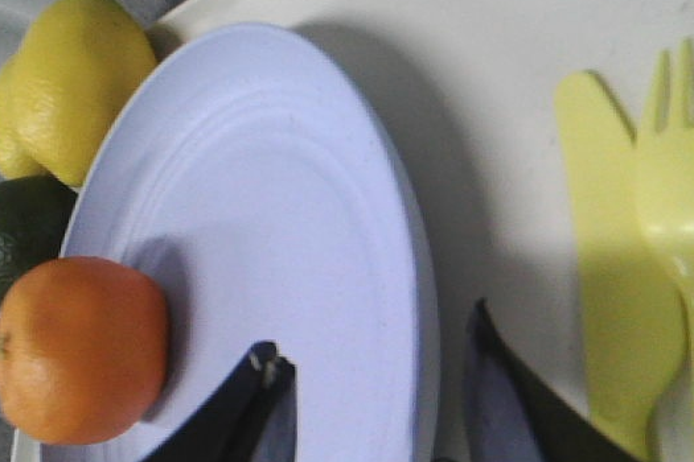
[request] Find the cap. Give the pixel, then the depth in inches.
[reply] not found
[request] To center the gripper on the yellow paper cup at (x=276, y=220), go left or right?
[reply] no yellow paper cup in this image
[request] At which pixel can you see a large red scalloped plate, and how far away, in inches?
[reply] large red scalloped plate not found
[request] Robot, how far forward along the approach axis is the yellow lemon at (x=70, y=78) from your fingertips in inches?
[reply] about 7.4 inches
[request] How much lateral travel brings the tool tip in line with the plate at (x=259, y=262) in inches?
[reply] left 1.7 inches
